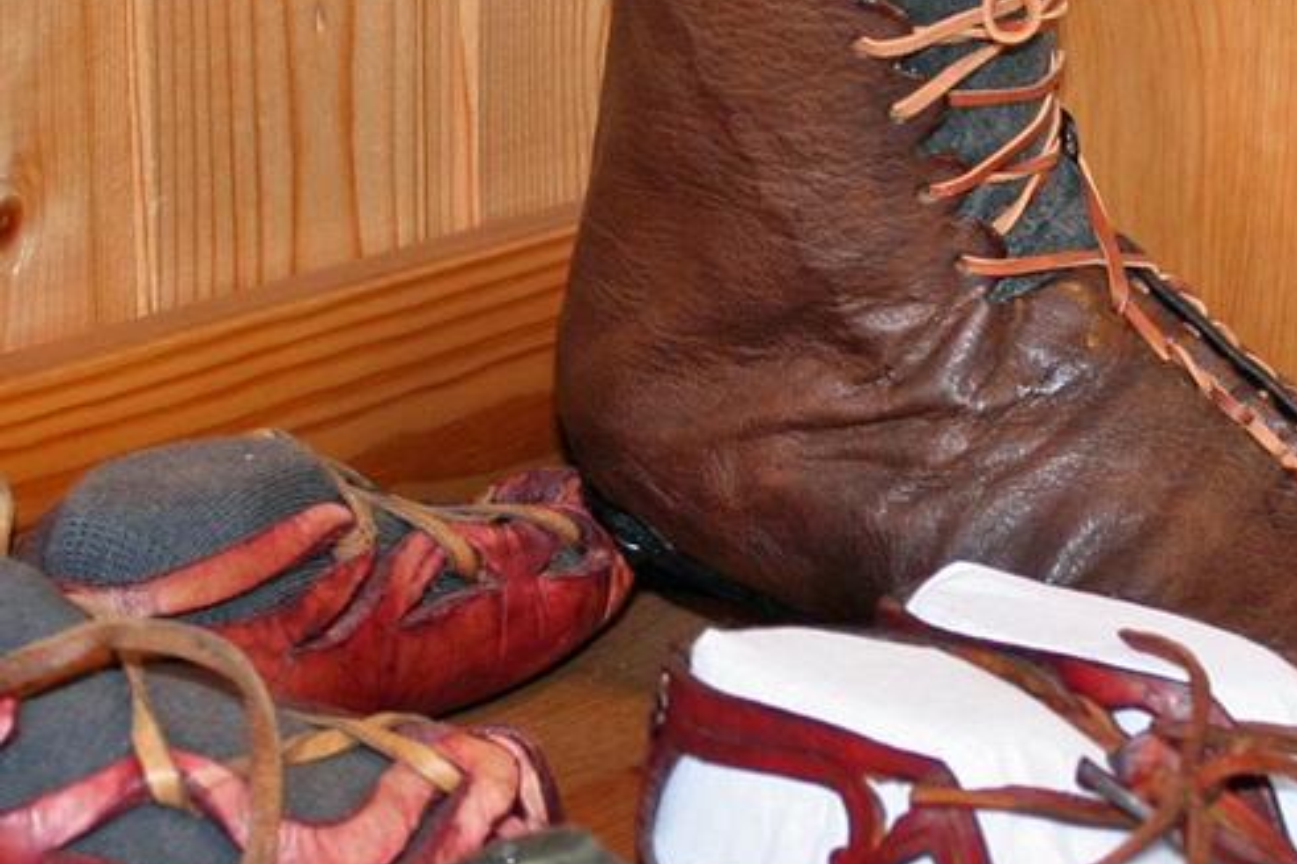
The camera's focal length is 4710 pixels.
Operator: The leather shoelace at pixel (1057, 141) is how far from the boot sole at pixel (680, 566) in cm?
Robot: 14.4
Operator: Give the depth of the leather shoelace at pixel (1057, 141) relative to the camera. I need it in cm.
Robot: 115.4
